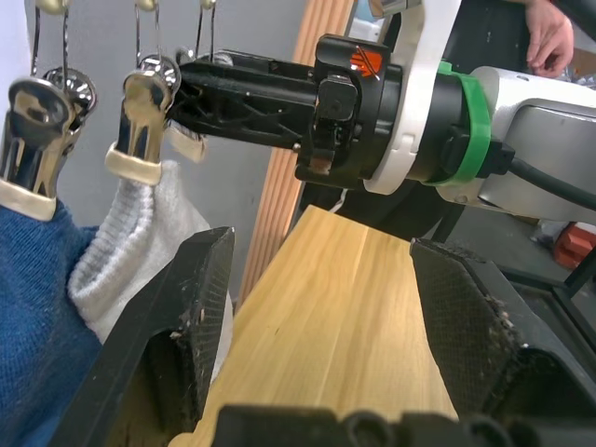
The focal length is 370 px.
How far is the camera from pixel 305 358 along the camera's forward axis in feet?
1.043

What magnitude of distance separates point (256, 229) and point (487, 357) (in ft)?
1.481

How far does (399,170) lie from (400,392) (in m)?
0.242

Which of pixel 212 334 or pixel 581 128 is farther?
pixel 581 128

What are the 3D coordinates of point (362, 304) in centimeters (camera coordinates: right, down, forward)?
(7.4, 8.8, 39.3)

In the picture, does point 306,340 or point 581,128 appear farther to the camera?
point 306,340

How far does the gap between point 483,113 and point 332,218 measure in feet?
1.355

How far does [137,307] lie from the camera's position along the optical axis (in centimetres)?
6.5

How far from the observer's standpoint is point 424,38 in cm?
12.5

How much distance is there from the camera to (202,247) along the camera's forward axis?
0.080 meters

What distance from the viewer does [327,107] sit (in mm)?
124

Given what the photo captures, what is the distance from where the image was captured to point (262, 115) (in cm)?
12.9

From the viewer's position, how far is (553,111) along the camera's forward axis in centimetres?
13.2

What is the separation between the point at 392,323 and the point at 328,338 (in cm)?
7.9

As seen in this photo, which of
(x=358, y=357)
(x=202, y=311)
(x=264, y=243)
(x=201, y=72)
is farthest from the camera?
(x=264, y=243)

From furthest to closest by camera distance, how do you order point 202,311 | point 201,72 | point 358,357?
1. point 358,357
2. point 201,72
3. point 202,311

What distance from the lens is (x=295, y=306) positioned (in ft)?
1.212

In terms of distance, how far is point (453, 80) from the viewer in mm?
136

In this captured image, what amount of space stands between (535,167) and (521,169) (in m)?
0.010

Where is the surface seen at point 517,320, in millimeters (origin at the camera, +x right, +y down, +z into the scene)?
(40, 17, 63)

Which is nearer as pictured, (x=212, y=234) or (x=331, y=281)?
(x=212, y=234)

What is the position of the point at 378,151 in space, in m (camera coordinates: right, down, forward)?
(0.032, -0.027, 0.137)
